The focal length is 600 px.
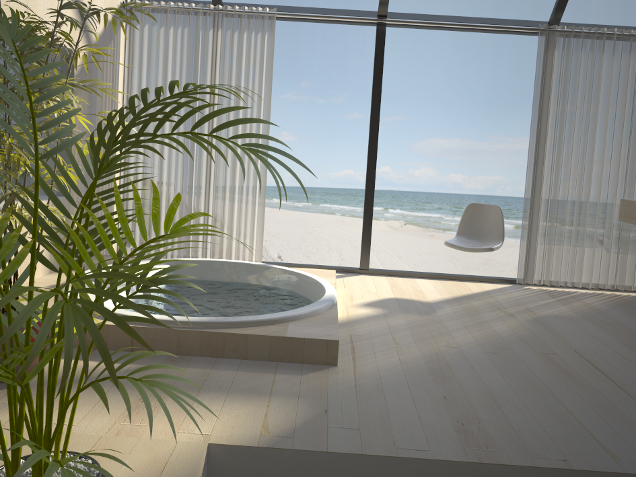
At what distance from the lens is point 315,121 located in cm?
1487

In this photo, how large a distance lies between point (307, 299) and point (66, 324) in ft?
9.91

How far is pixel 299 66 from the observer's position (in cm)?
1462

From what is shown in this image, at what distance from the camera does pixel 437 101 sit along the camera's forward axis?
14673mm

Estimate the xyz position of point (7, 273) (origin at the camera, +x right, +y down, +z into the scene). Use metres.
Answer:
(-0.62, 0.07, 1.20)

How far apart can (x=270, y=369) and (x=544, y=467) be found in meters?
1.21

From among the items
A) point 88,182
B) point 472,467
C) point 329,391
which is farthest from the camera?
point 88,182

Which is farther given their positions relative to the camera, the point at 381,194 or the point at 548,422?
the point at 381,194

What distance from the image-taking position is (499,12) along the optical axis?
46.3 feet

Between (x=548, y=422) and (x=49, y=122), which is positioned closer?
(x=49, y=122)

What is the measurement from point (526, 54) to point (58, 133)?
14553 millimetres

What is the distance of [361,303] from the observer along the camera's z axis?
4049mm

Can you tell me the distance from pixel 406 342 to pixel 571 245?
7.52ft

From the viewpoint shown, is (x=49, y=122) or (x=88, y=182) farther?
(x=88, y=182)

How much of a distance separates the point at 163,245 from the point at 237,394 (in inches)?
54.2

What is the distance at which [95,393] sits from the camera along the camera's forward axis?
239 centimetres

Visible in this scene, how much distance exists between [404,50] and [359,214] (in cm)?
429

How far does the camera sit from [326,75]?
14.7 metres

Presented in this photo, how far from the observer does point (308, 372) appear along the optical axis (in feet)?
9.02

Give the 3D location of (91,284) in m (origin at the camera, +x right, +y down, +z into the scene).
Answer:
(-0.48, 0.10, 1.27)

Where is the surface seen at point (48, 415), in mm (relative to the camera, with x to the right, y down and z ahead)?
(-600, 392, 1356)

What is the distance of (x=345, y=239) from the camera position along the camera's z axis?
15351 mm

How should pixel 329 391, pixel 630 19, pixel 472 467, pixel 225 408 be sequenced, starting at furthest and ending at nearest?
1. pixel 630 19
2. pixel 329 391
3. pixel 225 408
4. pixel 472 467
